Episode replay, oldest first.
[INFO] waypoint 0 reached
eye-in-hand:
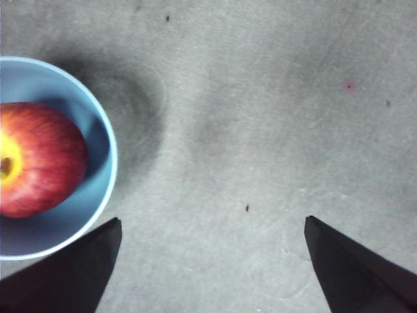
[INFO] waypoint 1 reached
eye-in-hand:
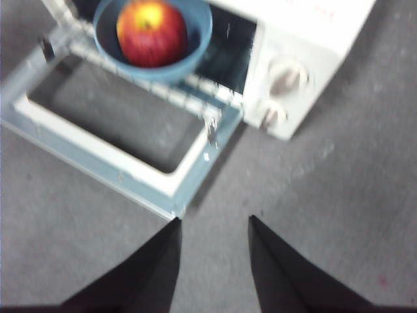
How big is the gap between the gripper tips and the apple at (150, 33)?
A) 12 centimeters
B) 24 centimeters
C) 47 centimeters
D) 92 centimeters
B
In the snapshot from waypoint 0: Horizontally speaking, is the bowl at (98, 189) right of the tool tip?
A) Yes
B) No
B
